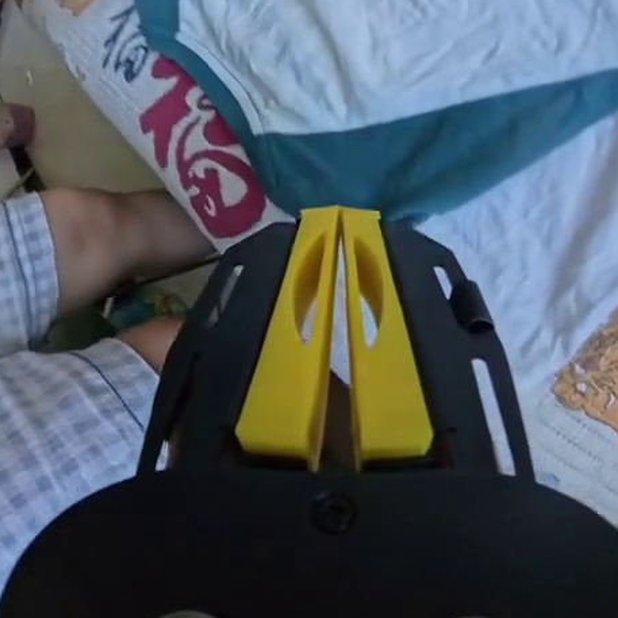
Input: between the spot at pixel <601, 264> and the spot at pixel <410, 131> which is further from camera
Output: spot at pixel <410, 131>
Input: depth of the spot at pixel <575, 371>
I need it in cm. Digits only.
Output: 17.5
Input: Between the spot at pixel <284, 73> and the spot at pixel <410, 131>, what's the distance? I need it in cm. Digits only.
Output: 9.1
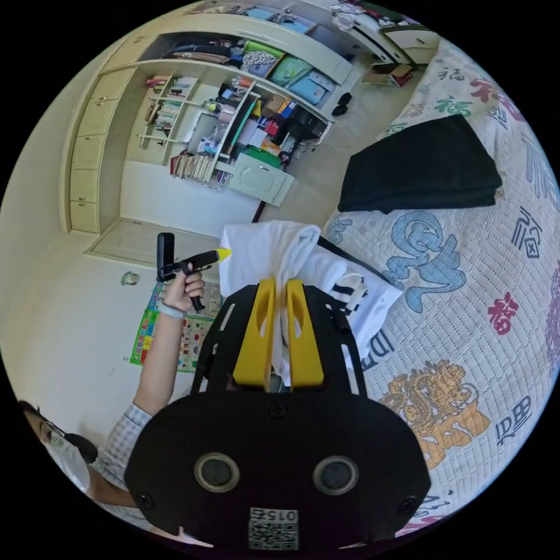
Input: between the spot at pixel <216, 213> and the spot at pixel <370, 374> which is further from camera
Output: spot at pixel <216, 213>
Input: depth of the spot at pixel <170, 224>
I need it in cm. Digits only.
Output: 189.9
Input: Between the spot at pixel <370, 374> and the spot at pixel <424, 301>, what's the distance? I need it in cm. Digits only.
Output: 9.6
